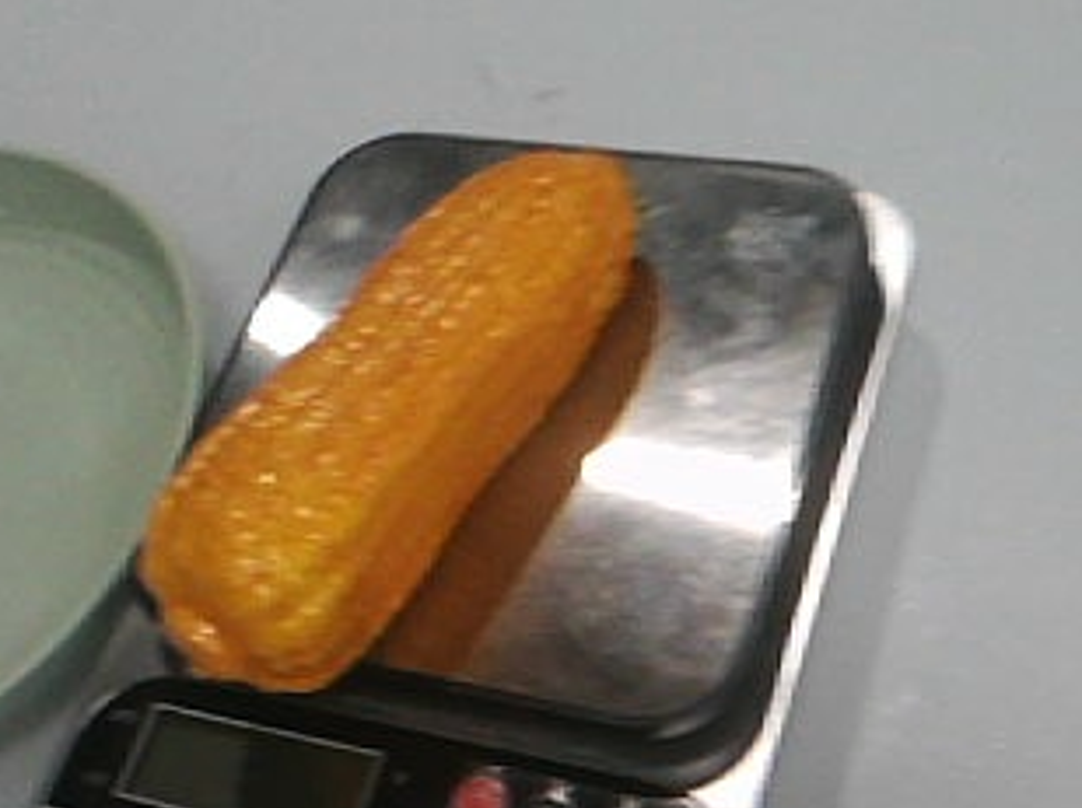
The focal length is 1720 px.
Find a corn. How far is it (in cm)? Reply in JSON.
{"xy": [309, 508], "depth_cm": 31.2}
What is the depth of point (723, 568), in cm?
33.1
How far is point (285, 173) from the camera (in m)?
0.469
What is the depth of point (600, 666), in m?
0.327
